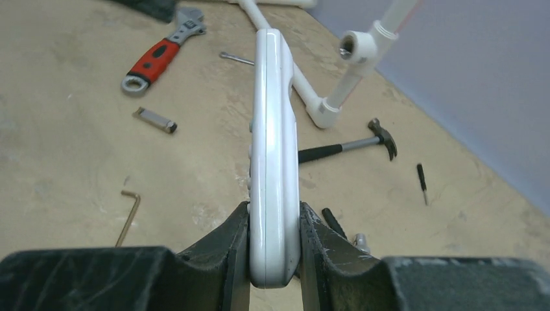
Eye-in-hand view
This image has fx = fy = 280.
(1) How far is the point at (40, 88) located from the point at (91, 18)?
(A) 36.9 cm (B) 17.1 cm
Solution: B
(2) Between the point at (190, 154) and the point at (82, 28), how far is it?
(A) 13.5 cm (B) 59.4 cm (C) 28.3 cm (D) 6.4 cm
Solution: C
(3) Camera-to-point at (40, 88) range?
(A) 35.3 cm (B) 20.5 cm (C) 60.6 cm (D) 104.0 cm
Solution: A
